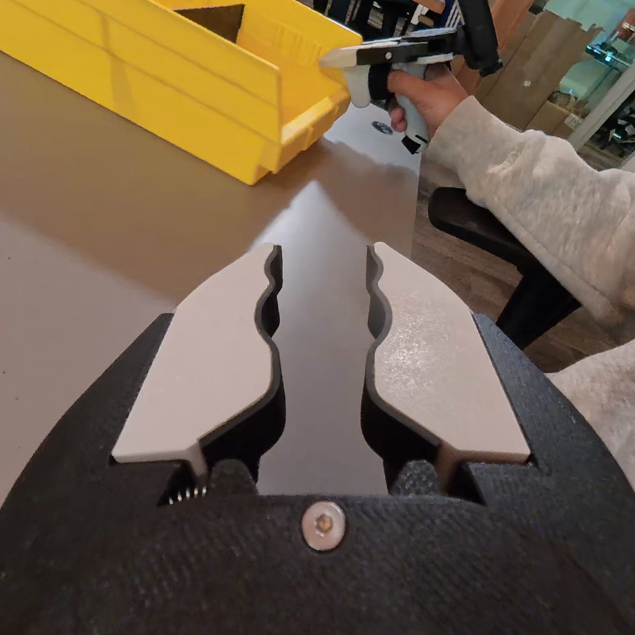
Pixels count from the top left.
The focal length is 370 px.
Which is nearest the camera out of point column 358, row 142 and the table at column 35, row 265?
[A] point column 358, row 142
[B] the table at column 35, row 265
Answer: B
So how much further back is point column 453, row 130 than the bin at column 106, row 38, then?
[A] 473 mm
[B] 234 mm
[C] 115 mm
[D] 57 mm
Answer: C
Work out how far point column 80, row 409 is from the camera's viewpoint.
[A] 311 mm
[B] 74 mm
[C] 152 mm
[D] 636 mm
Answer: B
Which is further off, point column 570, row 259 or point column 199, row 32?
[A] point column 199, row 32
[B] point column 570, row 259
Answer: B
